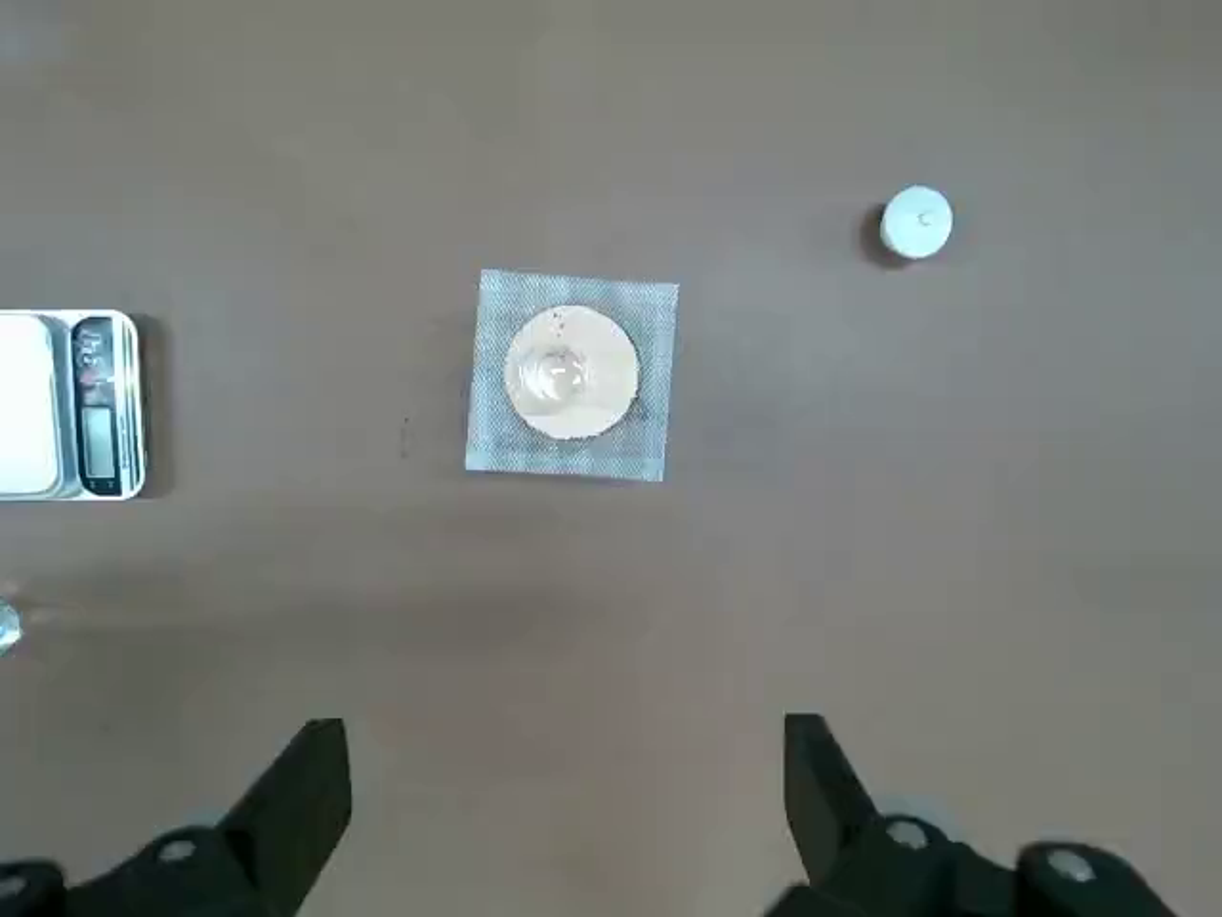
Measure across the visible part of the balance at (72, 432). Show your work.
Physical span ~ 14.6 cm
Edges: (72, 312), (72, 499)
Apparent span = 499 - 312 = 187 px
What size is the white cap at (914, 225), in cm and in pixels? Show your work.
Physical span ~ 5.3 cm
Edges: (891, 249), (943, 197)
Apparent span = sqrt((943 - 891)**2 + (249 - 197)**2) = 74 px
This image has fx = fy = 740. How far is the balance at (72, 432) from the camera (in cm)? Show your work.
Distance from the camera = focal length * physical span / apparent span = 740 * 14.6 / 187 = 57.8 cm
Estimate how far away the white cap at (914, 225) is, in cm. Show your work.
Distance from the camera = focal length * physical span / apparent span = 740 * 5.3 / 74 = 53.0 cm
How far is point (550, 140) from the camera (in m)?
0.578
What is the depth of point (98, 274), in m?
0.586
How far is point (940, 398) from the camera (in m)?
0.592
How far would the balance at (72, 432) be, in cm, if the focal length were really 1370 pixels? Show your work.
Distance from the camera = focal length * physical span / apparent span = 1370 * 14.6 / 187 = 107.0 cm
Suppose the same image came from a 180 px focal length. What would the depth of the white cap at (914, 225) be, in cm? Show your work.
Distance from the camera = focal length * physical span / apparent span = 180 * 5.3 / 74 = 12.9 cm
